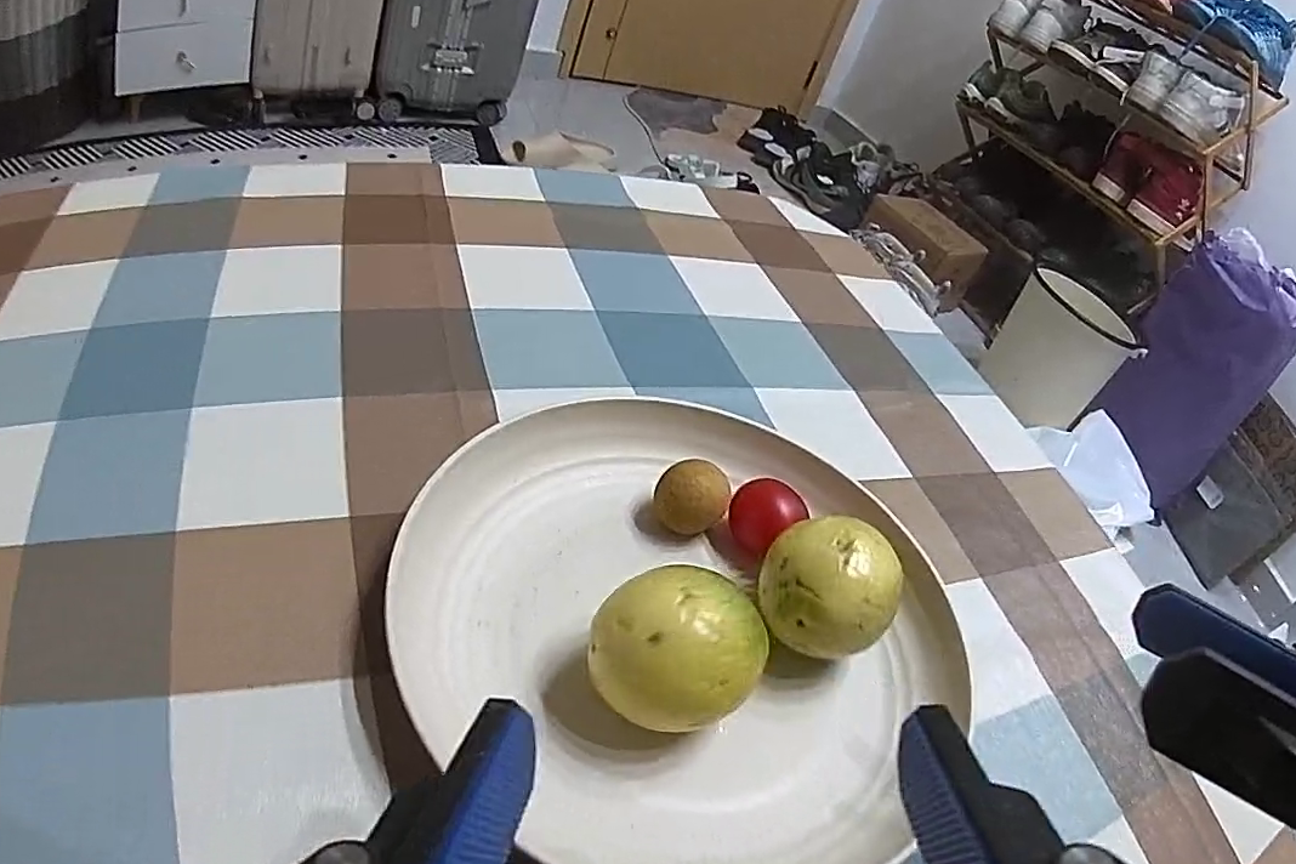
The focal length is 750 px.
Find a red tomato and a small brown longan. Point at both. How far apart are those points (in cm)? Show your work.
Red tomato: pixel (768, 515), depth ≈ 29.5 cm
Small brown longan: pixel (692, 496), depth ≈ 29.1 cm
Gap in the image plane ≈ 3.1 cm
Depth gap = 29.5 - 29.1 = 0.4 cm
Straight-line distance = √(gap in the image plane² + depth gap²) = √(3.1² + 0.4²) = 3.1 cm
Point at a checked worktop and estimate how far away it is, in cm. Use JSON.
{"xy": [131, 393], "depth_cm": 25.4}
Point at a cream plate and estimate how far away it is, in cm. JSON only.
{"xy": [495, 612], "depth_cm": 25.1}
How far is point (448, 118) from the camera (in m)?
1.584
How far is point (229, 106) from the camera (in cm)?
130.3
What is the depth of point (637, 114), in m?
2.057
